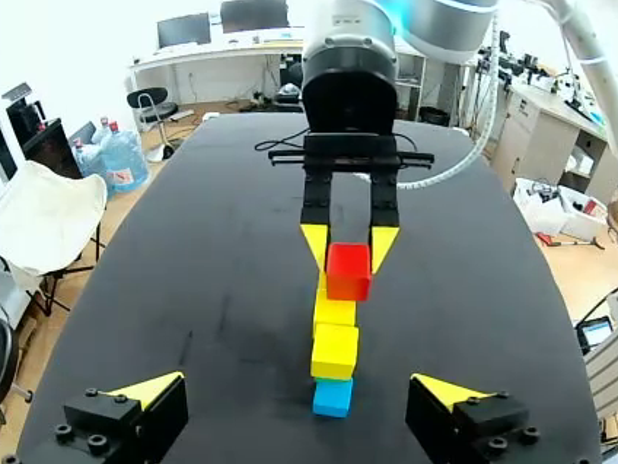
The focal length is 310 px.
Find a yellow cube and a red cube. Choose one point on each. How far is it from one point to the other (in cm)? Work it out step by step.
Yellow cube: at (334, 355), depth ≈ 20.4 cm
Red cube: at (347, 258), depth ≈ 21.6 cm
Offset in the image plane ≈ 6.7 cm
Depth offset = 21.6 − 20.4 = 1.2 cm
Distance = √(offset in the image plane² + depth offset²) = √(6.7² + 1.2²) = 6.8 cm
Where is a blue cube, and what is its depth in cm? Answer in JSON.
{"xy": [334, 394], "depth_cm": 23.9}
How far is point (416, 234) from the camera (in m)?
0.412
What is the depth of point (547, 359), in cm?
26.8
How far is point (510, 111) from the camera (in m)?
1.517
